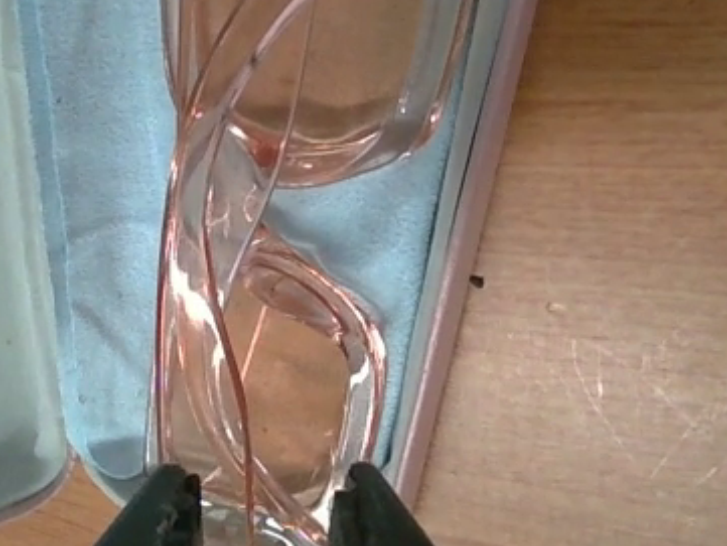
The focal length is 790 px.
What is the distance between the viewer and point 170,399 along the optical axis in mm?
151

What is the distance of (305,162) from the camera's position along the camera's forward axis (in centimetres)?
12.5

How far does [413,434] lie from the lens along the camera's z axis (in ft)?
0.481

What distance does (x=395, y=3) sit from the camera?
111mm

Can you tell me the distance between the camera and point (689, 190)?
4.42 inches

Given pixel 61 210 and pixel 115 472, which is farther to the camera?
pixel 115 472

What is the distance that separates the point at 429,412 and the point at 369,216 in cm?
3.9

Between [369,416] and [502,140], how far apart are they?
5.6 cm

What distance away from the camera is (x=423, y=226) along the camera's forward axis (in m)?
0.126

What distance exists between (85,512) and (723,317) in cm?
16.4

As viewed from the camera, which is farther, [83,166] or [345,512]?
[83,166]

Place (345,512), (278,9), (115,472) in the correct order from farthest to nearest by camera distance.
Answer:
(115,472) → (278,9) → (345,512)

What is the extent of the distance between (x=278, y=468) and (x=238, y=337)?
30mm

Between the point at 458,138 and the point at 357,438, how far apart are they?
0.060 meters

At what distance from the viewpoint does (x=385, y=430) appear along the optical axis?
0.145 metres

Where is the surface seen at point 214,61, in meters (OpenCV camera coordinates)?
(-0.023, -0.033, 0.119)

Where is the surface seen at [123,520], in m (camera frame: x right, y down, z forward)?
(-0.023, 0.024, 0.076)

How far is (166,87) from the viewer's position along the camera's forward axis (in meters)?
0.121

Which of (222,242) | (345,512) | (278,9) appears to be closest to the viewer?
(345,512)

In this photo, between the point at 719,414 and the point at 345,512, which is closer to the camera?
the point at 345,512

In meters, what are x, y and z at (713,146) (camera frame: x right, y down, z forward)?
(0.045, -0.017, 0.108)

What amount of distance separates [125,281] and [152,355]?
0.016 meters

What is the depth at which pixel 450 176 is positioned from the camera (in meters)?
0.121
